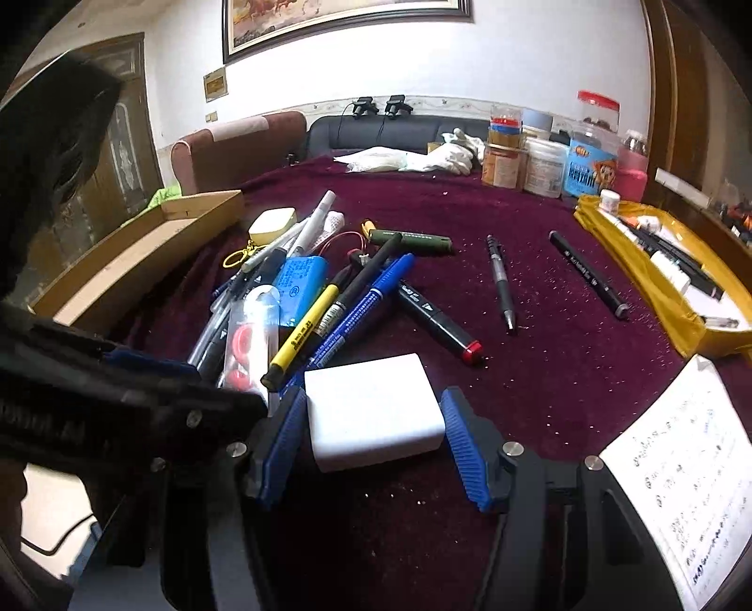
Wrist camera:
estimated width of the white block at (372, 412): 5 centimetres
